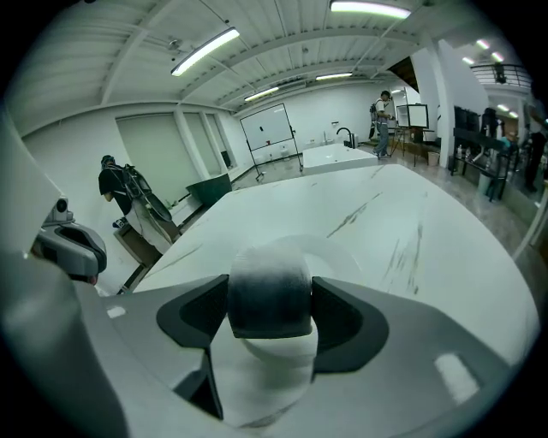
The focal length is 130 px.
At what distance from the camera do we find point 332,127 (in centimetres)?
438.6

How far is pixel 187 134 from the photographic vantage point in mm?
2727

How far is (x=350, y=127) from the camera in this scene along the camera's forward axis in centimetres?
418.1

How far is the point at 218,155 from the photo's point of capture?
3.921 metres

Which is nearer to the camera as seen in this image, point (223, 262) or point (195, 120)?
point (223, 262)

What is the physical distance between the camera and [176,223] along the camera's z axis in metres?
2.430

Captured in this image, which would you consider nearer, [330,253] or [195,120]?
[330,253]

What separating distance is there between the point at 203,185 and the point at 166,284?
2835mm

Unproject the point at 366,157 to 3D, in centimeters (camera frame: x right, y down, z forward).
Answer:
(95.4, -57.6, 107.1)

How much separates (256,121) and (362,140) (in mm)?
4507

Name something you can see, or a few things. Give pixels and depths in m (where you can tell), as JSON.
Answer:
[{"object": "person", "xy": [121, 192]}, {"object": "plate", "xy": [338, 254], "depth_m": 0.162}]

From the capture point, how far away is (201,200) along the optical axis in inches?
112.71

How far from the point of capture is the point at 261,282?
0.305 feet

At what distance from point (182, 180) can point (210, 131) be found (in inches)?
78.29

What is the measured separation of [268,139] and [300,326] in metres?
3.738

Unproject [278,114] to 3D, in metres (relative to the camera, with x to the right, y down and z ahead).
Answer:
(0.161, -2.493, 2.724)

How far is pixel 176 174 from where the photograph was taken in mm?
2642

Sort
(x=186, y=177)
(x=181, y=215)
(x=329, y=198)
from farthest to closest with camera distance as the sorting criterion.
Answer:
1. (x=186, y=177)
2. (x=181, y=215)
3. (x=329, y=198)
